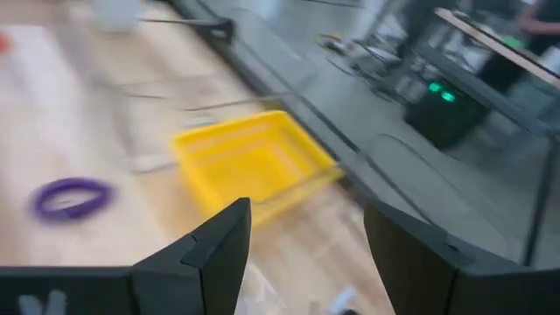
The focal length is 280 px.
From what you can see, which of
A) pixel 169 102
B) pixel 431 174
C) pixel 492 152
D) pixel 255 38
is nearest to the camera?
pixel 169 102

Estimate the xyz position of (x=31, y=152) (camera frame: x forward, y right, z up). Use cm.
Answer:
(26.0, -23.0, 0.6)

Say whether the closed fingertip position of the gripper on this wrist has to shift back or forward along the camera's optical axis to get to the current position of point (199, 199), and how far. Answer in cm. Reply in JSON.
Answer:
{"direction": "forward", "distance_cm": 16.3}

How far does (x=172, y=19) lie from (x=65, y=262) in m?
0.464

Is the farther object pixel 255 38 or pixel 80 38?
pixel 255 38

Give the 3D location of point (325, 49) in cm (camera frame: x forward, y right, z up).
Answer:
(290.1, 45.8, 112.3)

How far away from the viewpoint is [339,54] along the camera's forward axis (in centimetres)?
294.3

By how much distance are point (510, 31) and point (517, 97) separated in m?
0.510

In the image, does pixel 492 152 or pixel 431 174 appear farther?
pixel 492 152

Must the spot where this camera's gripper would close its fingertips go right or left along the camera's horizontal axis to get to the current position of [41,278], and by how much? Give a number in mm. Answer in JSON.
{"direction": "left", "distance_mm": 41}

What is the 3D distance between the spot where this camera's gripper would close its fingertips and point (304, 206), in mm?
232

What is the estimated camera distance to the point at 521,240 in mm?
1703

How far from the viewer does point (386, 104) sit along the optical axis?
2.529 meters

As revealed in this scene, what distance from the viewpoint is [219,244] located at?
0.069 meters

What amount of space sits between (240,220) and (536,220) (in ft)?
8.383

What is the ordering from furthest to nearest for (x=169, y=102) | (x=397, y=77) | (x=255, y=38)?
1. (x=397, y=77)
2. (x=255, y=38)
3. (x=169, y=102)

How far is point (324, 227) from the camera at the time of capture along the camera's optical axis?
1.072 feet

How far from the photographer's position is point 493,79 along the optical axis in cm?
223.8

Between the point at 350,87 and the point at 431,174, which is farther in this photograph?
the point at 350,87

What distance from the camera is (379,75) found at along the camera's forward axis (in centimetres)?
291.6

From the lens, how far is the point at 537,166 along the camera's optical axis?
8.146 feet

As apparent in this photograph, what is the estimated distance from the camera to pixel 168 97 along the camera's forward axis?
37.9 centimetres

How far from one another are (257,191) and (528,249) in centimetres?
206.0

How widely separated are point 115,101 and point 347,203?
31.3 cm

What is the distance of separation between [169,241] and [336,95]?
7.230ft

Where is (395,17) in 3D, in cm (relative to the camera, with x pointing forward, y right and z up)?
(290.1, 118.0, 146.1)

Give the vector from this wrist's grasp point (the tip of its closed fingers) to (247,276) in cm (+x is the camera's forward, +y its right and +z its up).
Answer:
(14.7, -4.1, -8.7)
